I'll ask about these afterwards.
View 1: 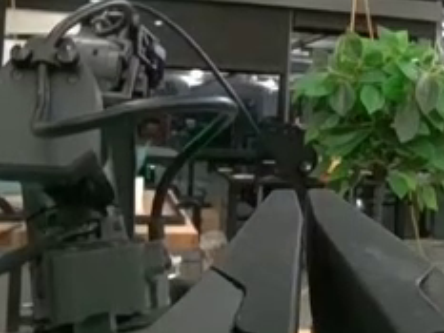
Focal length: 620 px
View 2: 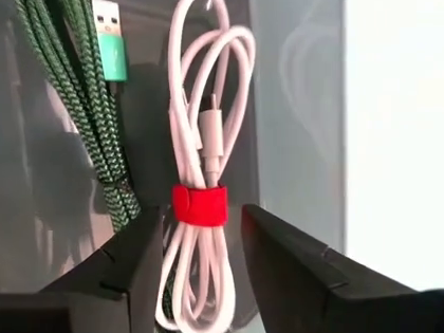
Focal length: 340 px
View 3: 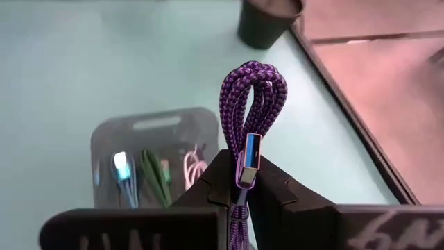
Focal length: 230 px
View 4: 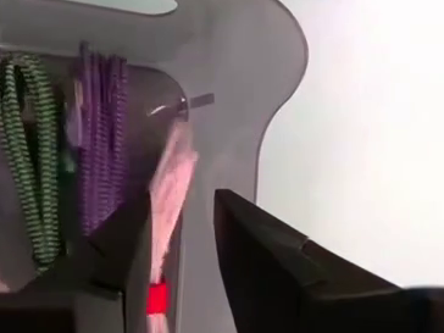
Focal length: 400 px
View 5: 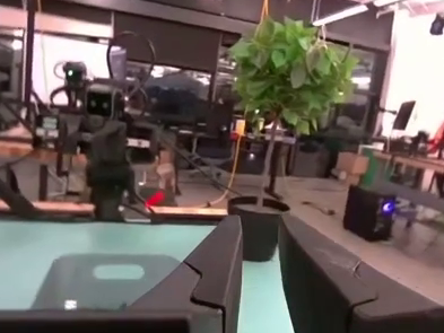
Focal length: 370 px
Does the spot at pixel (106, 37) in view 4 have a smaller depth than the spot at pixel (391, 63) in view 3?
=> Yes.
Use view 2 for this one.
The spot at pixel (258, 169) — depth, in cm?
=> 14.3
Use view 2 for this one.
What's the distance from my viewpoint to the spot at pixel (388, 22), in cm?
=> 14.6
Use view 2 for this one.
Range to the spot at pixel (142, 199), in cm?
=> 13.9
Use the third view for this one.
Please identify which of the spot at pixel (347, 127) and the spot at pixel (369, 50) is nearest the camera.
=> spot at pixel (347, 127)
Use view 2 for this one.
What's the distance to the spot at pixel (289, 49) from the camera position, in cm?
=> 13.6
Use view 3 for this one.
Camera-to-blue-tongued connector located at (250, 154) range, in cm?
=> 7.6
